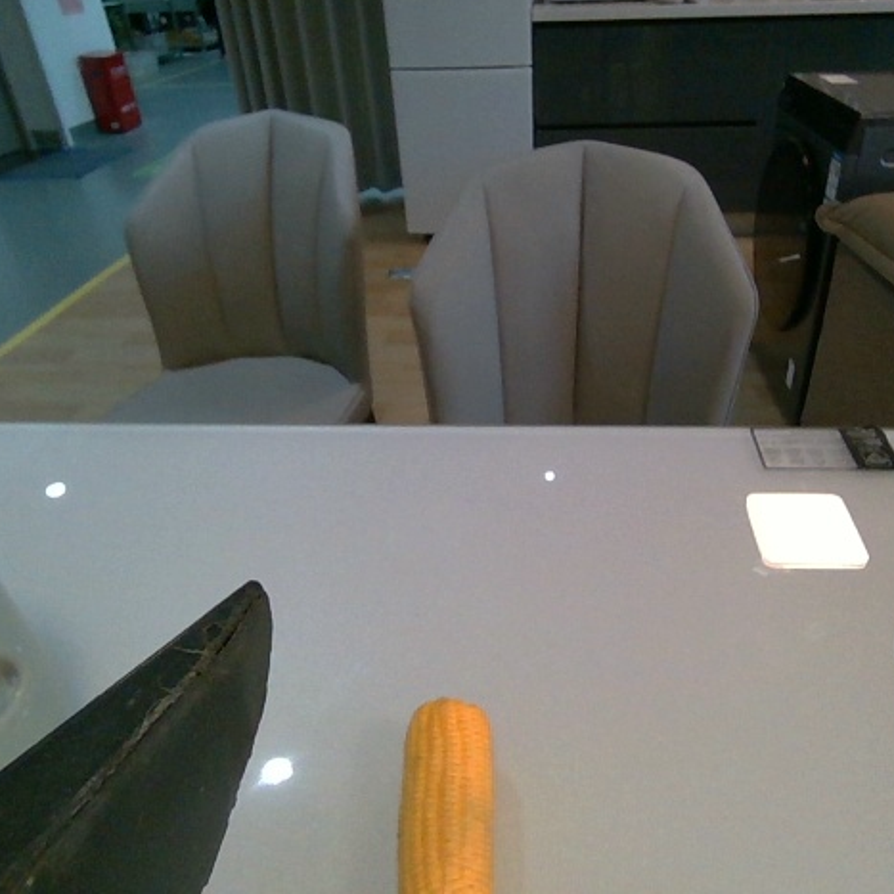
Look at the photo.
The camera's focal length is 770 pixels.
* **Cam-frame gripper up/down to face the corn:** Down
* **the corn approach-axis distance ahead of gripper:** 16.2 cm
* **the corn lateral side relative to the gripper:** Left
